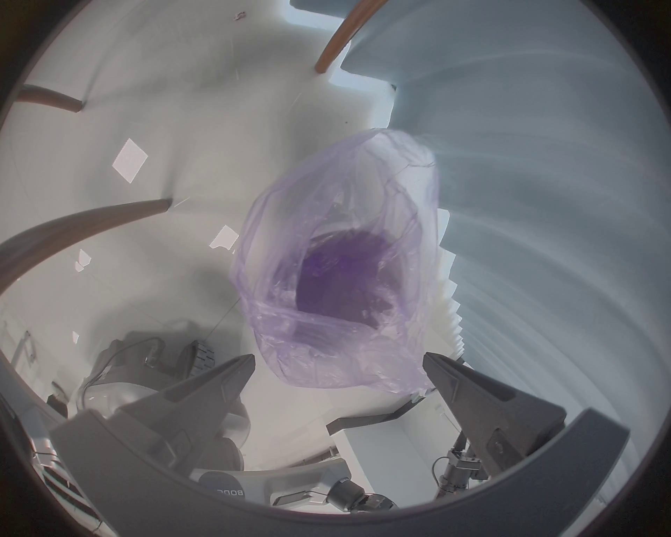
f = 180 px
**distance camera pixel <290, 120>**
about 29.1 centimeters

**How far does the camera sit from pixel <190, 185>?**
about 27.4 centimeters

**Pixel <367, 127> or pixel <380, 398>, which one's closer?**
pixel <367, 127>

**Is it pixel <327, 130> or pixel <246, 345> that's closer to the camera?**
pixel <327, 130>

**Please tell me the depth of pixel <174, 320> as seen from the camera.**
about 37.3 centimeters

